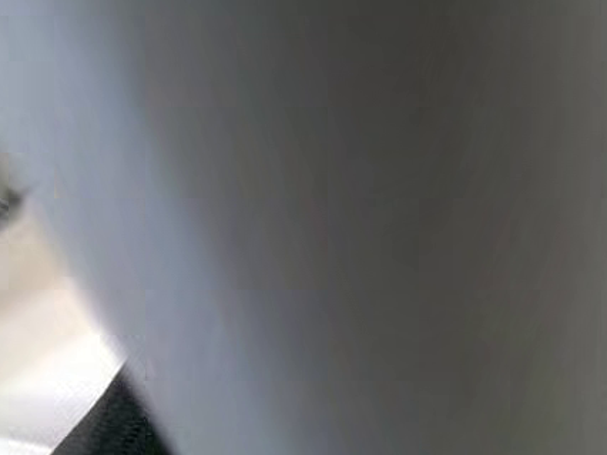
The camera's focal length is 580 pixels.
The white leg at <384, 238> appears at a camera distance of 5 centimeters.
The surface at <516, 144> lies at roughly 5 centimeters from the camera.
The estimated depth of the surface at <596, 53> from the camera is 5 centimeters.
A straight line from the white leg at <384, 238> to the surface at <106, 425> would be 4 centimeters long.
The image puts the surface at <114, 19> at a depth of 5 centimeters.
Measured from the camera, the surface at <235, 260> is 5 centimeters away.
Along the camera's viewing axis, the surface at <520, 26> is 4 centimeters out.
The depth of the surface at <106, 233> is 6 centimeters.
